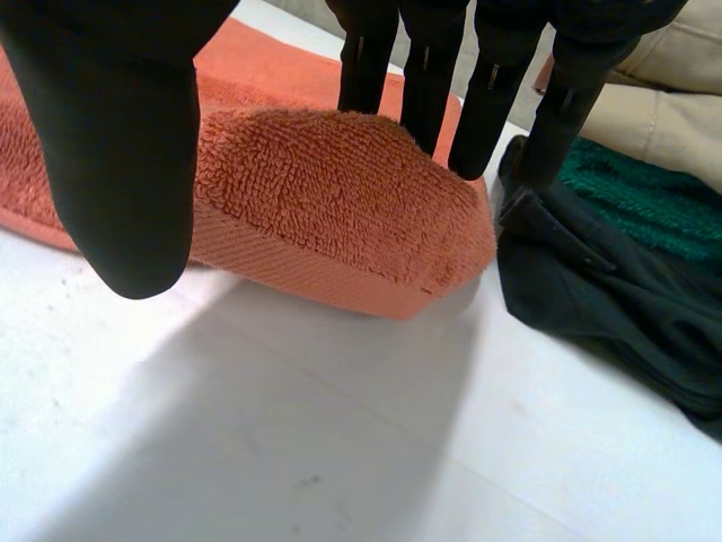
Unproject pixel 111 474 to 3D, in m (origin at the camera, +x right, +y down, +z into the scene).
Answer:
(-0.062, 0.053, 0.112)

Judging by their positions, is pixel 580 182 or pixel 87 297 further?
pixel 580 182

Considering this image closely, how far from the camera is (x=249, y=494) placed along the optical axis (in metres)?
0.12

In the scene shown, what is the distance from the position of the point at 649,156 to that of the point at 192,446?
0.681ft

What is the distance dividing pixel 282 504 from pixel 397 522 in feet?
0.11

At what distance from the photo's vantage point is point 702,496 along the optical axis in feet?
0.58

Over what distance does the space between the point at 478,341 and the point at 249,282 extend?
0.10 m

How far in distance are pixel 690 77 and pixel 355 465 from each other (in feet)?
0.69

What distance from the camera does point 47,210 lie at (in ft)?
0.52

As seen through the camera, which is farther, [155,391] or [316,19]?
[316,19]

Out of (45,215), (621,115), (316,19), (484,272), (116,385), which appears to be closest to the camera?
(116,385)

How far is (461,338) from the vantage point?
0.20 m

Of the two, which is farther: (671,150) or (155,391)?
(671,150)

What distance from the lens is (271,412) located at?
0.459ft

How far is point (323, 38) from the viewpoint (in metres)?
0.58

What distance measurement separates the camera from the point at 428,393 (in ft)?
0.56

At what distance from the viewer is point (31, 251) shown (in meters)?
0.15

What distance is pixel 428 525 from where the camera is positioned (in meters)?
0.13

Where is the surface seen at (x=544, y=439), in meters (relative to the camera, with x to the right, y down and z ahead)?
(0.073, 0.067, 0.171)

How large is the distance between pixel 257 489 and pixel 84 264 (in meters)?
0.10

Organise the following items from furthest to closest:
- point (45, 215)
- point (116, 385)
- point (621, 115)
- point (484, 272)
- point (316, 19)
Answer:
point (316, 19), point (484, 272), point (621, 115), point (45, 215), point (116, 385)

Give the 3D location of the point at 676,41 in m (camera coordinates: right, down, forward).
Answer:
(0.136, -0.096, 0.187)

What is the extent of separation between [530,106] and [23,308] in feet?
1.96
